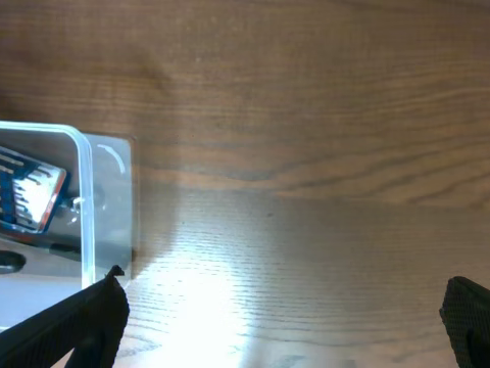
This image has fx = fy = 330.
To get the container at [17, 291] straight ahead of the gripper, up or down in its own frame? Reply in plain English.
For pointing at the container at [17, 291], the required vertical shift in the gripper's own frame is down.
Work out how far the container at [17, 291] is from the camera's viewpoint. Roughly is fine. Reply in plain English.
Along the camera's viewing axis, the container at [17, 291] is 0.38 m out.
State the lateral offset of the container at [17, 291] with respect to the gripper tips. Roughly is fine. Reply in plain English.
Centering the tool tip on the container at [17, 291] calls for a sideways translation of 0.30 m left.
